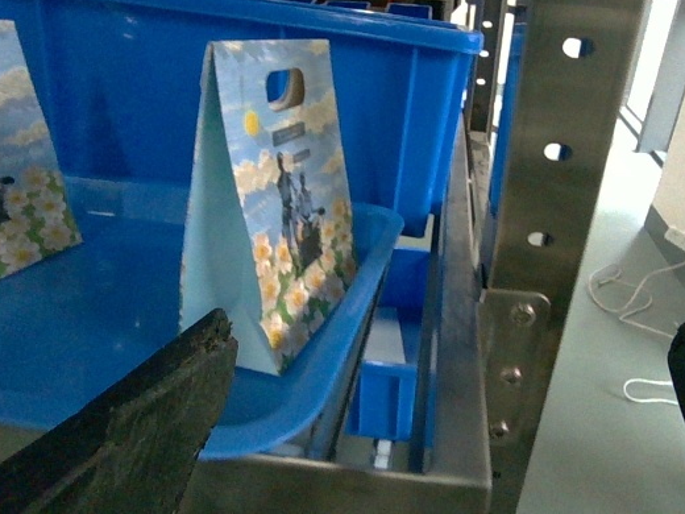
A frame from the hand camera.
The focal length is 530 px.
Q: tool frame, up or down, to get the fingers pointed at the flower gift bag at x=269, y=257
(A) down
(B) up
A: A
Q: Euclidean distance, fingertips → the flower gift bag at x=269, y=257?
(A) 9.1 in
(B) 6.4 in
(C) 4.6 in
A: B
